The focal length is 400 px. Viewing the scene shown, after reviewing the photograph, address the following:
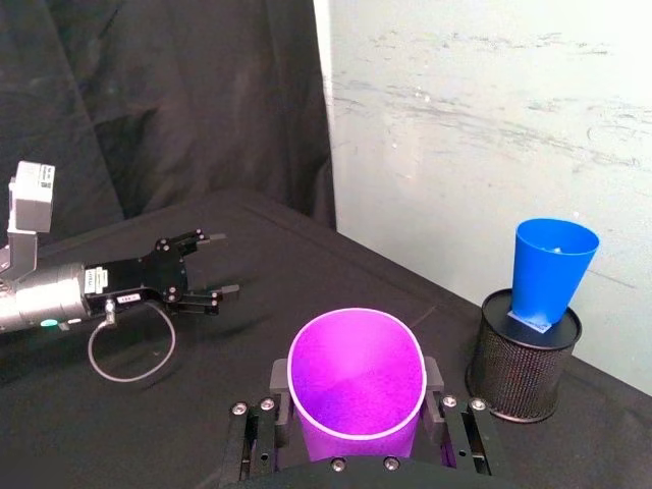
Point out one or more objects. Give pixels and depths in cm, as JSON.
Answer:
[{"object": "cup", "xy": [356, 372], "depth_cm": 17.1}]

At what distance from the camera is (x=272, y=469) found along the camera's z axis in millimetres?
117

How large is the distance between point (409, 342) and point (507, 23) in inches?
25.62

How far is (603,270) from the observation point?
2.088ft

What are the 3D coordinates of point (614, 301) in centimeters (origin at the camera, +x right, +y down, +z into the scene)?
(46.6, 9.0, 63.9)

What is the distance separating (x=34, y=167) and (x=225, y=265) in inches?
14.14

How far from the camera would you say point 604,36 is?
52.8 cm

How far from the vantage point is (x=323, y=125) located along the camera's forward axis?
1037 millimetres

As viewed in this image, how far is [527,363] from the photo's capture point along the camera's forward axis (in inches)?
13.57

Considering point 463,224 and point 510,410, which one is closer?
point 510,410

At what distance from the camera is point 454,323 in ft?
1.641

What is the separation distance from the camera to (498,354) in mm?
361

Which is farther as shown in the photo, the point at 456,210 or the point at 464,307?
the point at 456,210

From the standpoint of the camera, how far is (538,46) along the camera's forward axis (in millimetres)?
594

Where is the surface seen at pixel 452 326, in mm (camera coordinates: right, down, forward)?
(158, 101, 497)

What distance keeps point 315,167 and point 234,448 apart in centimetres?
97.8

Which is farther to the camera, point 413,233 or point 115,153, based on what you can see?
point 413,233

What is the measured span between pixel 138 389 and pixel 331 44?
84.3 cm
